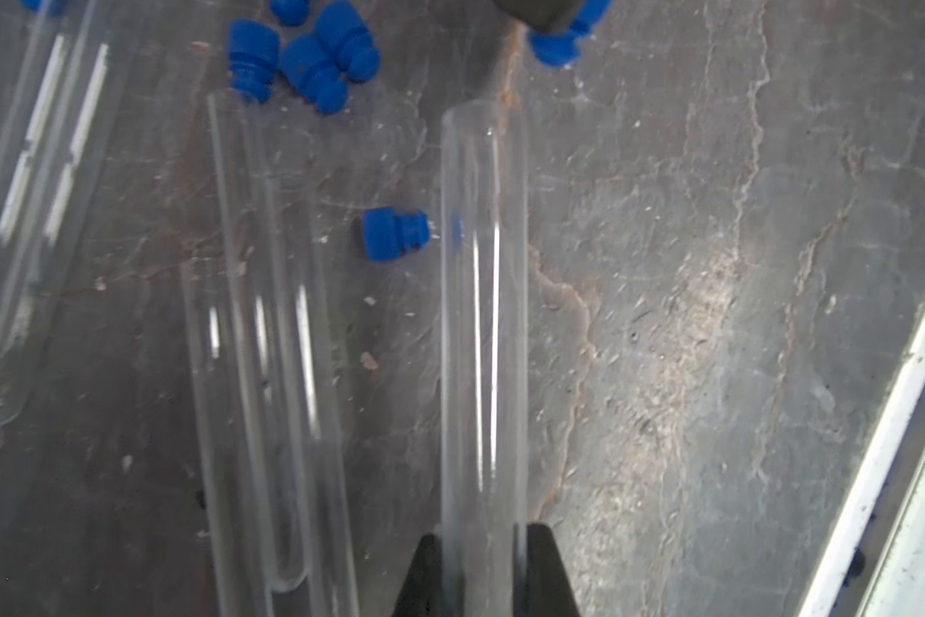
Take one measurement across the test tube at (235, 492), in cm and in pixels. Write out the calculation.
Actual size ~ 1.7 cm
Edges: (205, 496), (253, 490)
Size in pixels = sqrt((253 - 205)**2 + (496 - 490)**2) = 48 px
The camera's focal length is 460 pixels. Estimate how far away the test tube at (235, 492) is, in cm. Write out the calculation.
Depth = focal length * actual size / size in pixels = 460 * 1.7 / 48 = 16.3 cm
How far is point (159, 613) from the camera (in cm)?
15.1
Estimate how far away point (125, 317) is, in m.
0.156
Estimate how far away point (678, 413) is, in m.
0.150
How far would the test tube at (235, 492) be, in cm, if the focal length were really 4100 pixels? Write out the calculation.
Depth = focal length * actual size / size in pixels = 4100 * 1.7 / 48 = 145.2 cm
